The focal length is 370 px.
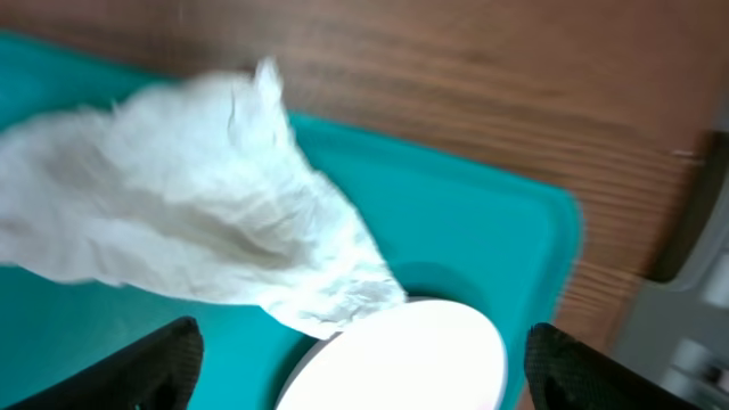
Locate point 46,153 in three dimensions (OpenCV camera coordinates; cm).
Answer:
(-13.3, -2.2, 15.2)

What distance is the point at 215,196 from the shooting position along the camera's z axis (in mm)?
181

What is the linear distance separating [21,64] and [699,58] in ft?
1.490

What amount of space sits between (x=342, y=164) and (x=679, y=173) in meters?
0.337

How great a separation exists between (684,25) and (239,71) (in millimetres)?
341

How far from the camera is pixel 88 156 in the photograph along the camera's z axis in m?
0.158

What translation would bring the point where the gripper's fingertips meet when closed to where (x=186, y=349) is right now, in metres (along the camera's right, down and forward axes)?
(-0.041, 0.000, -0.009)

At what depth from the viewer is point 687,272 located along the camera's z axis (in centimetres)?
34.1

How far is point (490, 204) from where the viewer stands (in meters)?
0.262

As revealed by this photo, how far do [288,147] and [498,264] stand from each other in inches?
7.32

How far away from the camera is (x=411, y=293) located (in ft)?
0.844

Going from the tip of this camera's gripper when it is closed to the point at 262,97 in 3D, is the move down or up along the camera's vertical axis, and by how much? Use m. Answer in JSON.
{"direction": "up", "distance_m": 0.084}

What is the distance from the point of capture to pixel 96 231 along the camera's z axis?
0.162 m

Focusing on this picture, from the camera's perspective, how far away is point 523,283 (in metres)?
0.300

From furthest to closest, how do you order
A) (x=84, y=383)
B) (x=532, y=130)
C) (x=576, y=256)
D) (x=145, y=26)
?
(x=576, y=256)
(x=532, y=130)
(x=145, y=26)
(x=84, y=383)

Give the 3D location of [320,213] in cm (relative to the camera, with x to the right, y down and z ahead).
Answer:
(-2.5, 0.4, 20.3)

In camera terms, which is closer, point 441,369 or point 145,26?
point 145,26

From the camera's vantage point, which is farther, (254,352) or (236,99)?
(254,352)

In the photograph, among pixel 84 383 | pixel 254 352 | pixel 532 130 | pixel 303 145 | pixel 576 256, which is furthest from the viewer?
pixel 576 256

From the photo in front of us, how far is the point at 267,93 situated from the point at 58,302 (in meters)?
0.141

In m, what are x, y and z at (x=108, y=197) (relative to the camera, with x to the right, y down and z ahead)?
(-0.113, -0.004, 0.162)

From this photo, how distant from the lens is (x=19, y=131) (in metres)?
0.150

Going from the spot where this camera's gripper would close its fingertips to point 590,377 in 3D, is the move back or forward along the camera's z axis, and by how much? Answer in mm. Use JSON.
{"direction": "back", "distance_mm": 26}

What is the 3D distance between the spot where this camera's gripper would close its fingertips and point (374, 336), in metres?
0.163

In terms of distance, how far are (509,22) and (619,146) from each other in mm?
153

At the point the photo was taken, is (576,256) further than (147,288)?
Yes

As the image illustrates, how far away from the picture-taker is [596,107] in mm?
278
